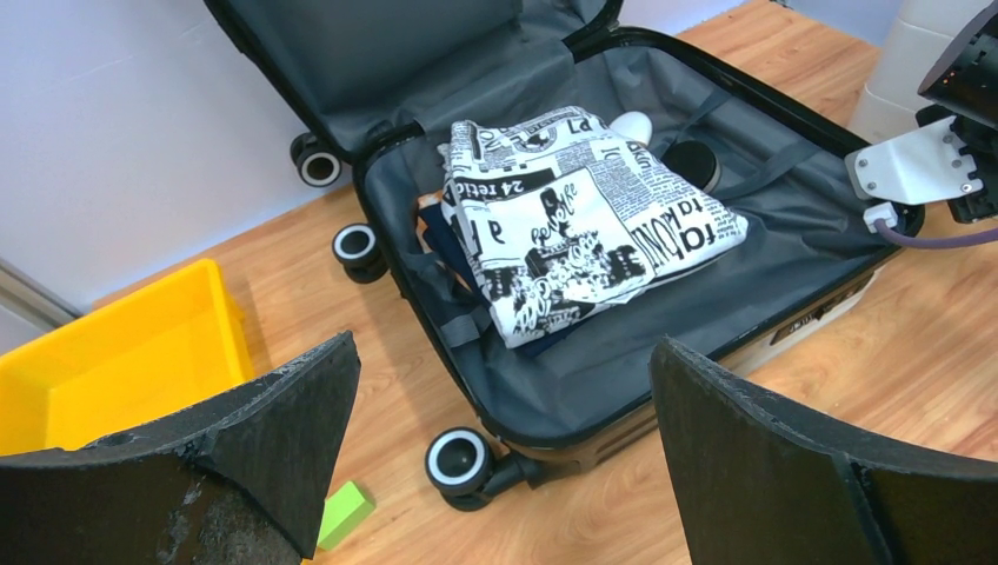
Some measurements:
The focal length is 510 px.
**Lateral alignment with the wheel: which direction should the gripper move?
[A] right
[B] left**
[B] left

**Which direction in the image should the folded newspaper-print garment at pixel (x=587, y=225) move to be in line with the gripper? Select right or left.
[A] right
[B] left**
[B] left

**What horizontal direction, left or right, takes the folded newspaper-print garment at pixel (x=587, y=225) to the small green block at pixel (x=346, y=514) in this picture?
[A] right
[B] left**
[B] left

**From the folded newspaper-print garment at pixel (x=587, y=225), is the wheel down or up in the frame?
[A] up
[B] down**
[B] down

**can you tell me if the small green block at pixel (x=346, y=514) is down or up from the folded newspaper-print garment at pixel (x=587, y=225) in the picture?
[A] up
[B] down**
[B] down

